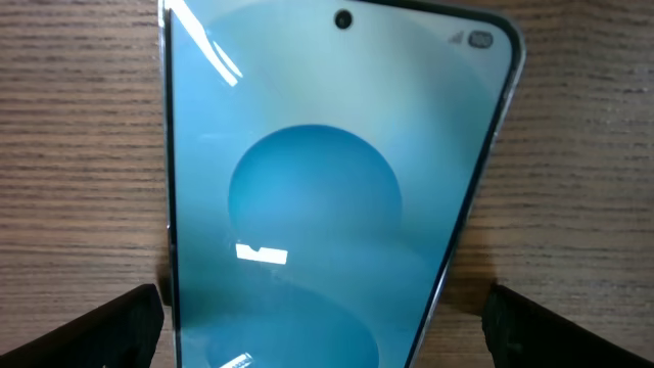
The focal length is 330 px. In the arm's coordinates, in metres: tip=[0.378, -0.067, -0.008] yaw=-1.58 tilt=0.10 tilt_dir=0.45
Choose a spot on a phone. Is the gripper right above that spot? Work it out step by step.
Phone: at (306, 204)
Going straight down, the gripper lands at: (324, 302)
Offset right in the image ~ -0.004 m
Offset up in the image ~ 0.032 m
Image right, in the arm's axes = (cos(yaw), sin(yaw)) = (cos(-1.58), sin(-1.58)) = (-0.009, -1.000)
Image up, in the arm's axes = (-sin(yaw), cos(yaw)) = (1.000, -0.009)
Move = offset right * image right + offset up * image up = -0.004 * (-0.009, -1.000) + 0.032 * (1.000, -0.009) = (0.032, 0.004) m
Goal = tip + move = (0.378, -0.067) + (0.032, 0.004) = (0.410, -0.063) m
Length of the move = sqrt(0.032**2 + 0.004**2) = 0.032 m
Lined up (within 0.02 m)? 0.032 >= 0.02, so no
